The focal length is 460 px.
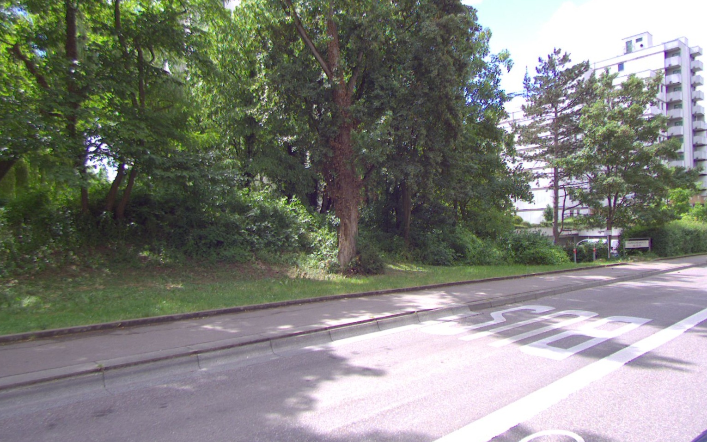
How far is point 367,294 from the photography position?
959 cm

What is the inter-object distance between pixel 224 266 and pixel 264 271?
1.11 meters

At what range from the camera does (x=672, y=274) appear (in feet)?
54.1

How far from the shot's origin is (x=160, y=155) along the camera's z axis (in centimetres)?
1071

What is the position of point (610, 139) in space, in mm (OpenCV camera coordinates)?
(12855, -3904, 24087)

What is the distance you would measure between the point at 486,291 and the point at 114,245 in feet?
31.5

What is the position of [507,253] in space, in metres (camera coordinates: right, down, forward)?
(7.05, 1.46, 21.70)

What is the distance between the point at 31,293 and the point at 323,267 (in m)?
7.43

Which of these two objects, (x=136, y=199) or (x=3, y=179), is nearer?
(x=136, y=199)

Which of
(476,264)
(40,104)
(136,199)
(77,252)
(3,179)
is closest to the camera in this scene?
(40,104)

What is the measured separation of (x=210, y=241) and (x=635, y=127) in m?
21.0

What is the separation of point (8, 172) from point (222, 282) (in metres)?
20.2

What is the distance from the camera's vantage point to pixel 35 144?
32.7ft

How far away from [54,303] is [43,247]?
378cm

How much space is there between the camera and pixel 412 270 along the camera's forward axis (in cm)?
1477

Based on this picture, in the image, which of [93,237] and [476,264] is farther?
[476,264]

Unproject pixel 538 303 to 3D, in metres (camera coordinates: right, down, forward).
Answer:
(3.77, 1.64, 9.66)

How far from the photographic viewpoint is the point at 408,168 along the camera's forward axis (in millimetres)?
13352

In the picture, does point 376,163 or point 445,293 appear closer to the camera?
point 445,293

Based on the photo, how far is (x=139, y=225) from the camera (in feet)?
41.7

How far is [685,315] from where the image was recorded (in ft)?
28.1

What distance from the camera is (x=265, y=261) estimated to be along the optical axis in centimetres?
1348

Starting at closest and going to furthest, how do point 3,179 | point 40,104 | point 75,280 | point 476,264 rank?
point 40,104, point 75,280, point 476,264, point 3,179
